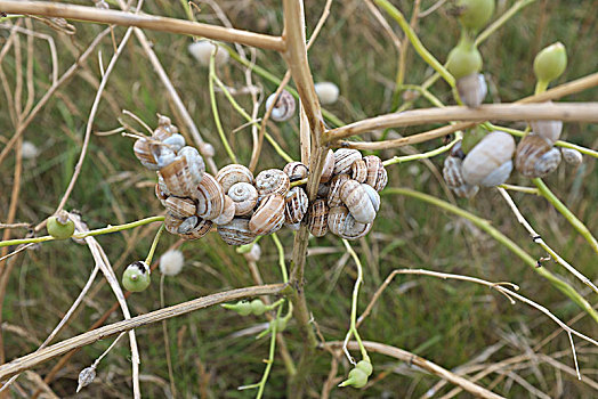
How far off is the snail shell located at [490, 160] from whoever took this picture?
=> 9.6 inches.
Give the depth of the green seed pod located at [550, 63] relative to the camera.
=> 9.2 inches.
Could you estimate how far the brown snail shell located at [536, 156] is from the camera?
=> 9.6 inches.
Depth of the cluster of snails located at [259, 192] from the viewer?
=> 11.2 inches.
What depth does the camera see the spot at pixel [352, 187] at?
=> 11.0 inches.
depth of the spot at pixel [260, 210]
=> 10.8 inches.
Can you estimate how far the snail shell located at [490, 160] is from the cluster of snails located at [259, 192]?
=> 3.2 inches.
